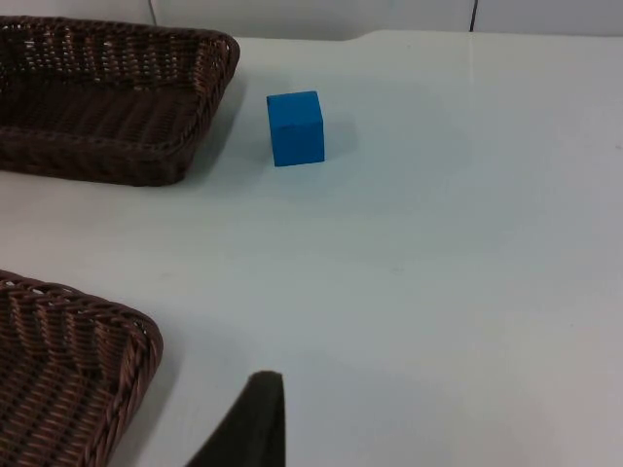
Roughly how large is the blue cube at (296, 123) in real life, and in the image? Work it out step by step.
Actual size ≈ 6.8 cm
Edges: (293, 93), (301, 164)
Size in pixels = √((301 − 293)² + (164 − 93)²) = 71 px
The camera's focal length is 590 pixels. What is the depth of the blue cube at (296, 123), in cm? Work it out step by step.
Distance from the camera = focal length × actual size ÷ size in pixels = 590 × 6.8 ÷ 71 = 56.5 cm
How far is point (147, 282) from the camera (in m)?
0.494
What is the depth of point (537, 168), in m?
0.564
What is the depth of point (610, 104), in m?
0.621
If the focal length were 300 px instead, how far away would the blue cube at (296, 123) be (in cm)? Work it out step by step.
Distance from the camera = focal length × actual size ÷ size in pixels = 300 × 6.8 ÷ 71 = 28.7 cm
